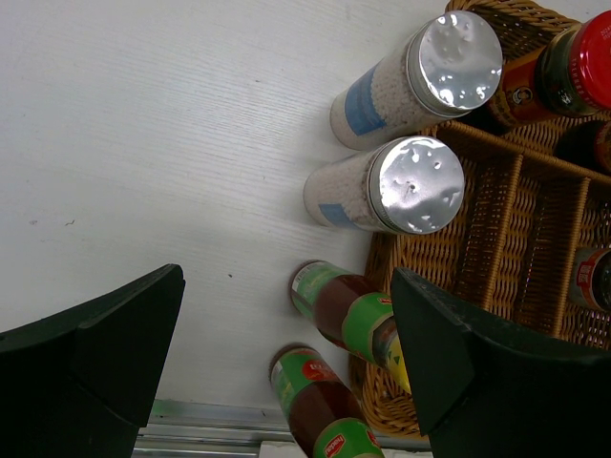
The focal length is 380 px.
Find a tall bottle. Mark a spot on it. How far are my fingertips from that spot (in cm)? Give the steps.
Where the fingertips would meet: pixel (284, 274), depth ≈ 14.9 cm
Tall bottle: pixel (353, 315), depth ≈ 22.3 cm
Forward = object depth − fingertip depth = 22.3 − 14.9 = 7.4 cm
Right of the fingertips ≈ 3.8 cm
Down from the fingertips ≈ 3.3 cm
Distance = √(forward² + right² + down²) = √(7.4² + 3.8² + 3.3²) = 8.9 cm
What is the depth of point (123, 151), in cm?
30.8
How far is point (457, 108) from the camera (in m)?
0.216
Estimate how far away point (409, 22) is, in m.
0.367
